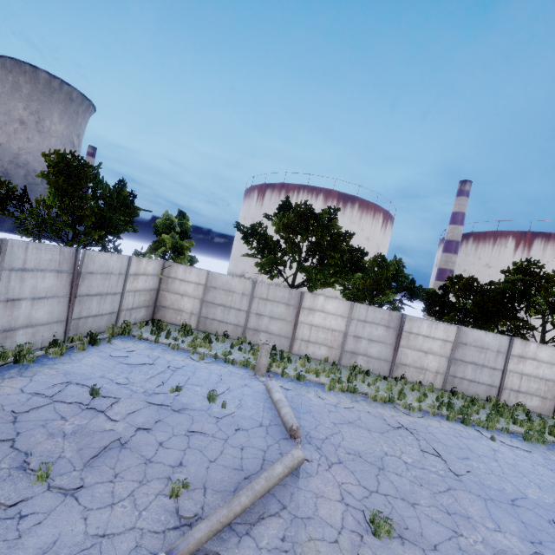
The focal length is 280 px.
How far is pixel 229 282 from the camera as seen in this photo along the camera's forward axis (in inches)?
651

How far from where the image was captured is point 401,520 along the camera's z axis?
5707 millimetres

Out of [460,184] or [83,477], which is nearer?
[83,477]

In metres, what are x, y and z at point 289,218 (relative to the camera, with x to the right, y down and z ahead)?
(0.72, -3.65, 17.05)

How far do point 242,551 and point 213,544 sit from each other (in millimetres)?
471

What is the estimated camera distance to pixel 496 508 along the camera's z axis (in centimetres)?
671

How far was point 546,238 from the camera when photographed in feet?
245

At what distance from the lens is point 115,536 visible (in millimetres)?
4223

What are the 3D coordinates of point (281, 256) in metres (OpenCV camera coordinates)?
(0.28, -1.53, 20.03)

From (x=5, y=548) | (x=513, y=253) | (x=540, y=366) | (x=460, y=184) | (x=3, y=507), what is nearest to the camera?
(x=5, y=548)

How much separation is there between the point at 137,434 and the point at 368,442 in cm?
647

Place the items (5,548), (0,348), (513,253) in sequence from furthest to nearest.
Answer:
1. (513,253)
2. (0,348)
3. (5,548)

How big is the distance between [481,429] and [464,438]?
1.75 m

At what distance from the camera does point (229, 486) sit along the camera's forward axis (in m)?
5.64

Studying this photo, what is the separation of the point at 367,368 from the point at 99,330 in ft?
45.7

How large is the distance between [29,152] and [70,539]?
334 feet

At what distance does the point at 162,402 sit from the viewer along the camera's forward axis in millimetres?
8000

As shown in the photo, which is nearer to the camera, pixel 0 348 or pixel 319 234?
pixel 0 348

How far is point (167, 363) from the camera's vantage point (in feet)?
36.2

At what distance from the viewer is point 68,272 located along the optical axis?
10.6 metres

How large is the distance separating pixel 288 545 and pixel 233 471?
1752mm

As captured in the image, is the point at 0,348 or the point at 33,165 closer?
the point at 0,348

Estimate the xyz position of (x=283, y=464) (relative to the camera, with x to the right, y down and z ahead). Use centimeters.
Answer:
(13, 415, 616)
